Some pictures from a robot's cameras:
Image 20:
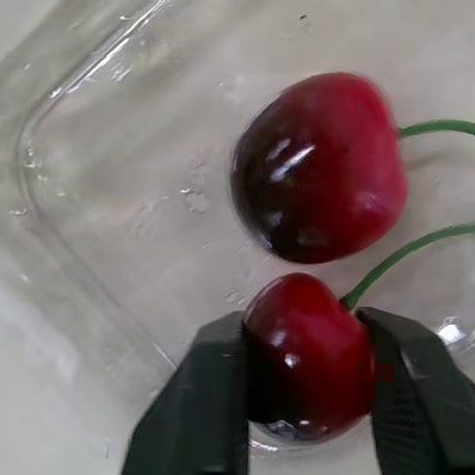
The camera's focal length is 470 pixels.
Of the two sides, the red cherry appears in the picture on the right.
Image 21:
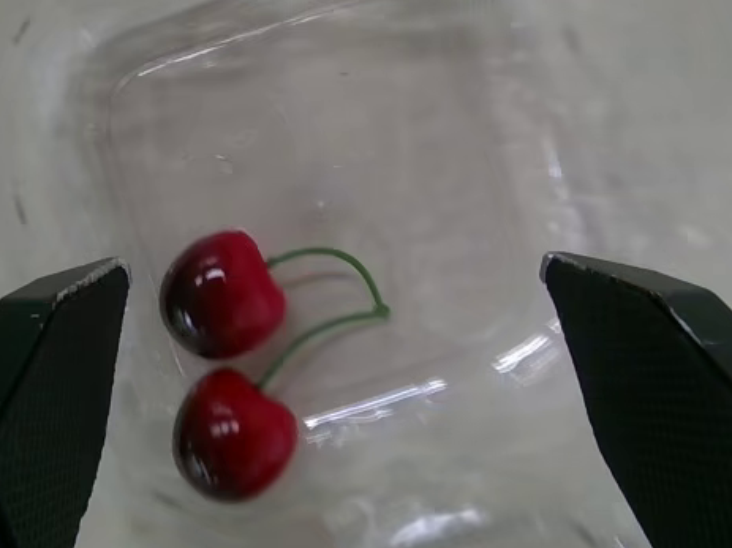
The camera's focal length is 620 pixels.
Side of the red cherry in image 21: left.
